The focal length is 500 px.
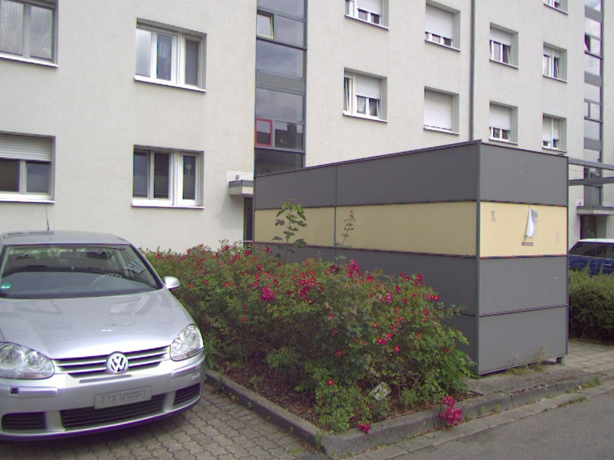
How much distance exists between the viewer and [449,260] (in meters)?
5.27

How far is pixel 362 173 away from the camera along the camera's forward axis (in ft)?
21.0

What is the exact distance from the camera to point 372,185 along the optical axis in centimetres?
621

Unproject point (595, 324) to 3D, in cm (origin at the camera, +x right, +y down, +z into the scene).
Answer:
(411, 129, 750)

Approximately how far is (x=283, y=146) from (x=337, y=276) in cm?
1089

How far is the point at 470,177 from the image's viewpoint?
508 centimetres

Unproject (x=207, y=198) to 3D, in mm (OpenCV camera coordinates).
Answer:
(-2476, -738, 12315)

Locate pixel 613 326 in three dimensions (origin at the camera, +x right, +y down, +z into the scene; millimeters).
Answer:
(4215, 1269, 7265)

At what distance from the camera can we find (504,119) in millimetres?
19755

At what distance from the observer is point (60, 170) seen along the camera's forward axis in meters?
10.3

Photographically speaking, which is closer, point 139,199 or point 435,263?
point 435,263

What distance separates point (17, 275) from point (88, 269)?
821 mm

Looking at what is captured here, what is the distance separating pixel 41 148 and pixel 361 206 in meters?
7.61

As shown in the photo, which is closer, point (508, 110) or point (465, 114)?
point (465, 114)

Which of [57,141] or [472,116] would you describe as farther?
[472,116]

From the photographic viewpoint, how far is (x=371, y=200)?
6286mm

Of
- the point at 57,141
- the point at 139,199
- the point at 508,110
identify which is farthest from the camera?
the point at 508,110

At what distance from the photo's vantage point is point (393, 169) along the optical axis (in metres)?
5.92

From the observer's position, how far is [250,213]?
8.63 metres

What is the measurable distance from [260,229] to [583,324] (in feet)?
16.4

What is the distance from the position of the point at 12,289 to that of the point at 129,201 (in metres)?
6.28

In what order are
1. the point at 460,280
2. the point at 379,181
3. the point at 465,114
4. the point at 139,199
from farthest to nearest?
the point at 465,114, the point at 139,199, the point at 379,181, the point at 460,280

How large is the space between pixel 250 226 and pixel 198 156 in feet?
14.4
